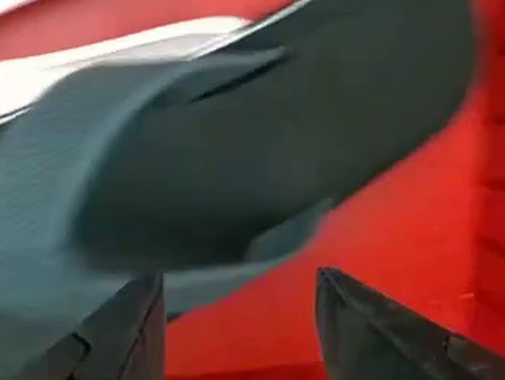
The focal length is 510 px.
- fingertip distance (the flip-flop at (159, 145)) (mm): 107
